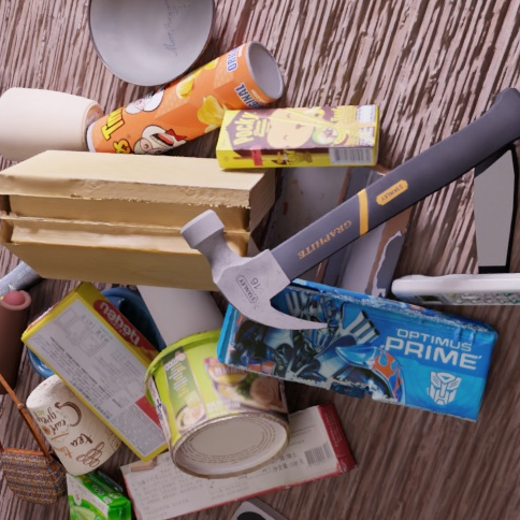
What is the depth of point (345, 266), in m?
0.940
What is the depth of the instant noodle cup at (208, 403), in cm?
97.0
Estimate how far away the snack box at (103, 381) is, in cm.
107.6
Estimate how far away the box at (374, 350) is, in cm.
89.4
